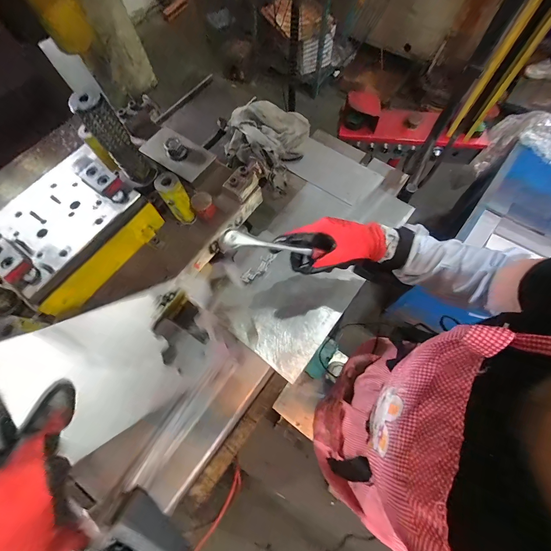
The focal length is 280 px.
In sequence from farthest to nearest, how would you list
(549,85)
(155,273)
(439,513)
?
(549,85)
(155,273)
(439,513)

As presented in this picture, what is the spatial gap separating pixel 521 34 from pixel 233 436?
144.1 cm

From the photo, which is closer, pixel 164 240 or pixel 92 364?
pixel 92 364

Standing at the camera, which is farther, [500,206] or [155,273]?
[500,206]

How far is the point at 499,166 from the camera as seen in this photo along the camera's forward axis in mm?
1279

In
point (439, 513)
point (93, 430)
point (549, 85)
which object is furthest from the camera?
point (549, 85)

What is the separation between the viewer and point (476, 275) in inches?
14.82

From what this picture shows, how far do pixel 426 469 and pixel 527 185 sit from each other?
1.561m

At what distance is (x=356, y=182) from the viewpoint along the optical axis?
2.332 feet

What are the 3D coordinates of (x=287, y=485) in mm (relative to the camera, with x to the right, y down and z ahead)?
(58, 958, 1299)

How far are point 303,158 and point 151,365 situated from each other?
0.618 m

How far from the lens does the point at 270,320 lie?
0.594 m

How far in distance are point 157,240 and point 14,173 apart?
1046mm

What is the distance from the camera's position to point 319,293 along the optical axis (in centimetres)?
61.3

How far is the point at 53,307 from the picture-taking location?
17.45 inches

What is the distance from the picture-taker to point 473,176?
132.9 centimetres

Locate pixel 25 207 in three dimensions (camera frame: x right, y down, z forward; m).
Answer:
(-0.417, -0.114, 0.465)

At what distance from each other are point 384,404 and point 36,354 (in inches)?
13.44

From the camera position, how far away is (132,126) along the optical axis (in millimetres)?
611

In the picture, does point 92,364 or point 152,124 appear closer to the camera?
point 92,364

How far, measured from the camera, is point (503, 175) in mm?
1246

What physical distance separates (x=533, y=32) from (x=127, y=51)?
3.063 feet

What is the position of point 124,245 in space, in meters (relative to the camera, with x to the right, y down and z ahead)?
(-0.266, -0.055, 0.492)
